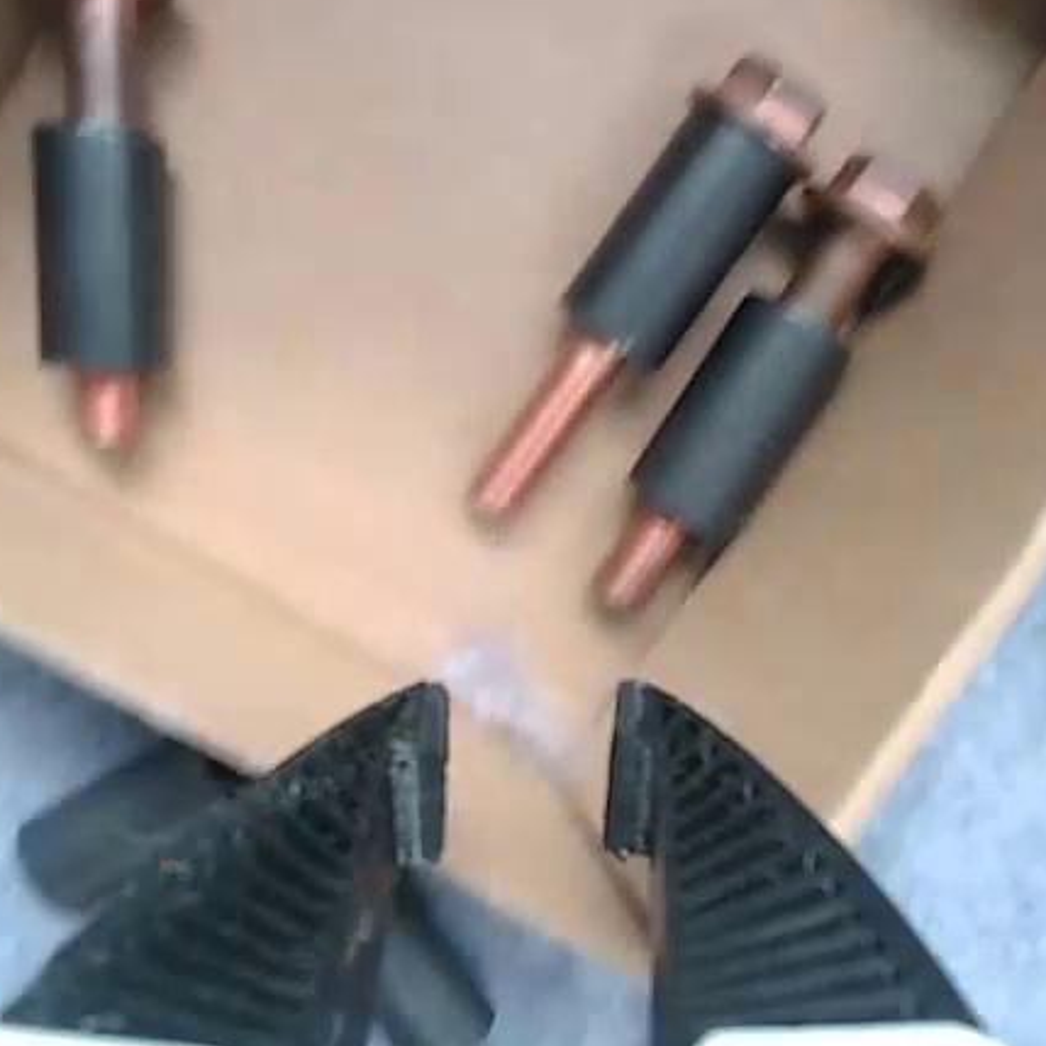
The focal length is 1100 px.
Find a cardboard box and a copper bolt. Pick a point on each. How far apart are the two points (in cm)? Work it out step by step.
Cardboard box: pixel (408, 110), depth: about 16.4 cm
Copper bolt: pixel (652, 544), depth: about 16.2 cm
Difference in the image plane: about 7.4 cm
Depth difference = 16.4 - 16.2 = 0.2 cm
Total distance = sqrt(difference in the image plane^2 + depth difference^2) = sqrt(7.4^2 + 0.2^2) = 7.4 cm
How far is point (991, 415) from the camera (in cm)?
13.6
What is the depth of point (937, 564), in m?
0.13
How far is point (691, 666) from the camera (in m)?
0.16
